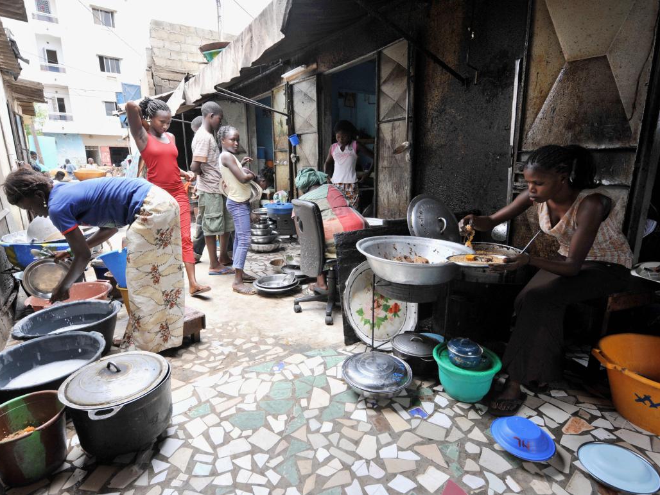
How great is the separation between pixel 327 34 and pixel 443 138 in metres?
2.85

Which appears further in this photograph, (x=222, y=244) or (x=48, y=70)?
(x=48, y=70)

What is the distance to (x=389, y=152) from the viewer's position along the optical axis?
15.8 ft

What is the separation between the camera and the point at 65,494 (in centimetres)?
169

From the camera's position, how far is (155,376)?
1905mm

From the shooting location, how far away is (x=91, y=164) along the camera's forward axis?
22125 millimetres

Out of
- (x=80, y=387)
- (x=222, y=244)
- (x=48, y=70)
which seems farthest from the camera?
(x=48, y=70)

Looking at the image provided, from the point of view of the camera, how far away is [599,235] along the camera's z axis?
2.52 metres

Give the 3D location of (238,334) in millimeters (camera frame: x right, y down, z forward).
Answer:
(-895, 854, 3346)

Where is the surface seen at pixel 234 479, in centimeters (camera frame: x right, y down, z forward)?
(-50, 122, 180)

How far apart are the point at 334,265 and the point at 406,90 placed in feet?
8.01

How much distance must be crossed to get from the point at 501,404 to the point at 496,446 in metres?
0.34

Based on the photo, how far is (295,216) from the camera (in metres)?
3.70

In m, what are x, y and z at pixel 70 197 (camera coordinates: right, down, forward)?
(-1.79, -0.35, 2.35)

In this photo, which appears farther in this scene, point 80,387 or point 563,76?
point 563,76

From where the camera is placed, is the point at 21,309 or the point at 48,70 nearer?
the point at 21,309

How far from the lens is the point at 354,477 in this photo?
5.94 ft

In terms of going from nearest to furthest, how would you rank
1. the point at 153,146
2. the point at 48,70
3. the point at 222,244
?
1. the point at 153,146
2. the point at 222,244
3. the point at 48,70

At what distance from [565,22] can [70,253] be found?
456cm

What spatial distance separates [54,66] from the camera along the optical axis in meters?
23.6

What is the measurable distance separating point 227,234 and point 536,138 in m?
3.86

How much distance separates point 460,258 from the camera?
7.45 ft

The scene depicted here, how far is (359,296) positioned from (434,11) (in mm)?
3341
